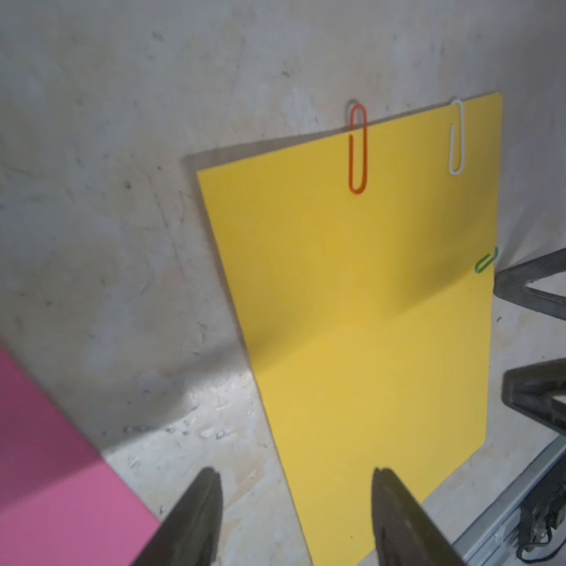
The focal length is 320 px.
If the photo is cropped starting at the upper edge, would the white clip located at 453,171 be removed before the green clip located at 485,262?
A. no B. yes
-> B. yes
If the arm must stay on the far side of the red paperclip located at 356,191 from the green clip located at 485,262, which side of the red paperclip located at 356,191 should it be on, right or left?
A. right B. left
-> B. left
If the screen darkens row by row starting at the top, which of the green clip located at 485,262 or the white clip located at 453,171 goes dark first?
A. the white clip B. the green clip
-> A. the white clip
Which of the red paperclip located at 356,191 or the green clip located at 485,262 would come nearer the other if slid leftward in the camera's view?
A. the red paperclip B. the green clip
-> B. the green clip
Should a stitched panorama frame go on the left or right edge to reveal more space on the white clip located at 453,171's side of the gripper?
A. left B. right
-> B. right
